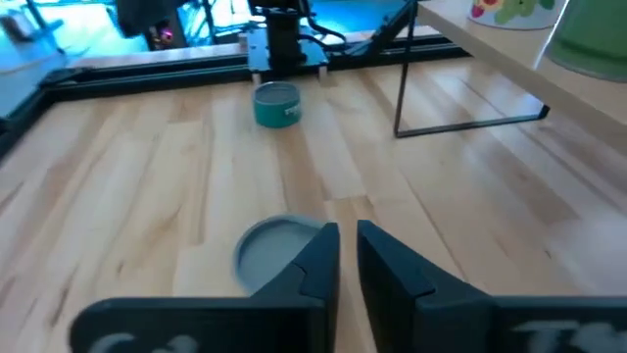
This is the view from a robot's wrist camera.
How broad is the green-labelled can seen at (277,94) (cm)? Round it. I'd say 6 centimeters.
